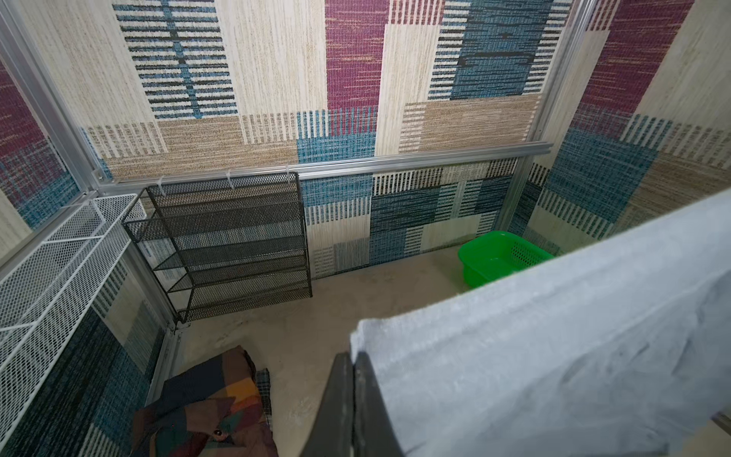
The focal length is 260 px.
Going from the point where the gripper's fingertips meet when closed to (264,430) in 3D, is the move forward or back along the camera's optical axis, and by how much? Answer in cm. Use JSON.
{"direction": "forward", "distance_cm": 37.4}

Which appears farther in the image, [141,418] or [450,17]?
[450,17]

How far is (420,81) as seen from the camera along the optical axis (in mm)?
645

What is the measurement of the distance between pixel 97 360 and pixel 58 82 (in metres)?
0.48

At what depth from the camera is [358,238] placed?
0.86 metres

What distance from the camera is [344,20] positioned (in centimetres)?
52.6

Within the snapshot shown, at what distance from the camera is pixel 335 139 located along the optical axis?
0.66 m

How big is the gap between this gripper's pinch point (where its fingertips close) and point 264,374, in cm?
59.6

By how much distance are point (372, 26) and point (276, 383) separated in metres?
0.78

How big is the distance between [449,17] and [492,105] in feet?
0.92

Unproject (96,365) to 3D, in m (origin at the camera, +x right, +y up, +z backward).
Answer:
(-0.481, -0.257, -0.483)

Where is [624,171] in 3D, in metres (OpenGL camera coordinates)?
(0.701, 0.117, -0.651)

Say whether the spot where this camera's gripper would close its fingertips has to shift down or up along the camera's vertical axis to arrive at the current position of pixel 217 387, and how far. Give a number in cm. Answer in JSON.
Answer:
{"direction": "down", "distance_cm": 25.1}

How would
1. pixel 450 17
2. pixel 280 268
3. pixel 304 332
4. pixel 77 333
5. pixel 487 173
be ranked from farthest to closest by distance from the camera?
pixel 487 173
pixel 280 268
pixel 304 332
pixel 450 17
pixel 77 333

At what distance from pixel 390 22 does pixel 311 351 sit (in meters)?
0.75

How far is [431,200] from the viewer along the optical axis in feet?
2.88

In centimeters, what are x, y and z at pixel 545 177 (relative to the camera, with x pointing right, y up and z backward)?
(64.6, 13.6, -84.7)

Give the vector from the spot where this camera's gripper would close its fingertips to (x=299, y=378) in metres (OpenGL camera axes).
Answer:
(-0.120, -0.297, -0.510)

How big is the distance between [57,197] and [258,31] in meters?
0.47

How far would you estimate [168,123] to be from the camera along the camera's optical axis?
0.53 metres

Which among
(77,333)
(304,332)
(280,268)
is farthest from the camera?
(280,268)

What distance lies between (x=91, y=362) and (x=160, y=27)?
1.920 ft

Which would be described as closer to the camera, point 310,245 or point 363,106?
point 363,106

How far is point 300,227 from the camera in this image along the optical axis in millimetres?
768

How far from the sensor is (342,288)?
82.4 cm

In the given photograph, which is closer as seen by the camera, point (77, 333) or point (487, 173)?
point (77, 333)

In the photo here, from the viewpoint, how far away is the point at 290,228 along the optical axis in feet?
2.47
